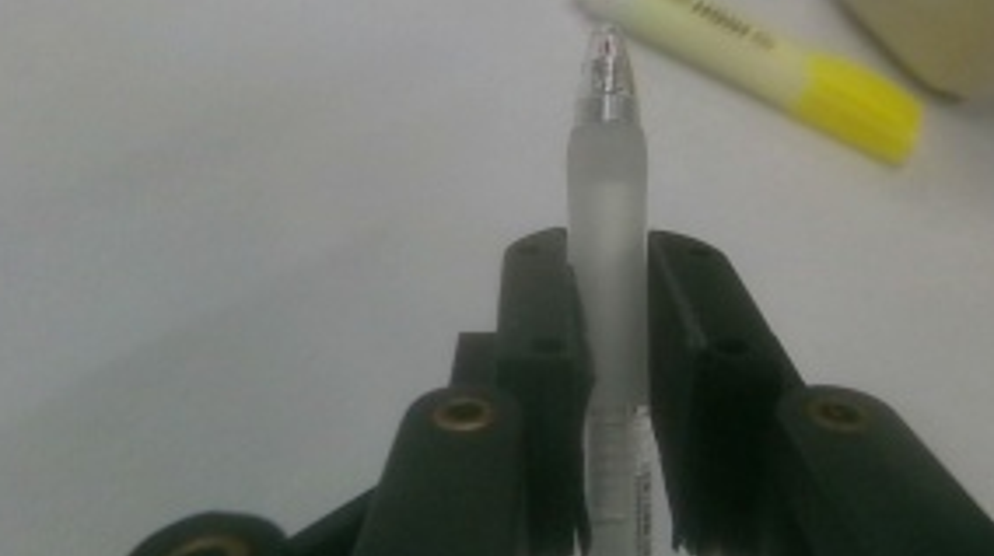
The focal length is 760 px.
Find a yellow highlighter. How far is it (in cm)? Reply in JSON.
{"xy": [827, 89], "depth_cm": 24.0}
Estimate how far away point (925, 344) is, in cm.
21.0
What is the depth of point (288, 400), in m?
0.16
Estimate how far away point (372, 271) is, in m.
0.18
